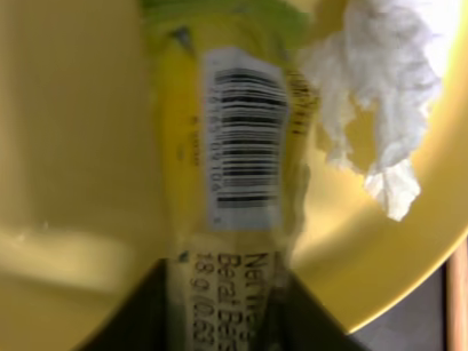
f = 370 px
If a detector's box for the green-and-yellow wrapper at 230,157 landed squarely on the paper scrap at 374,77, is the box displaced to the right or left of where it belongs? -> right
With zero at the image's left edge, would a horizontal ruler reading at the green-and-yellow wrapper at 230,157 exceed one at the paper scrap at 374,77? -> no
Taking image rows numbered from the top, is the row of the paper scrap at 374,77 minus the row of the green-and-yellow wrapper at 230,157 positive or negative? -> negative
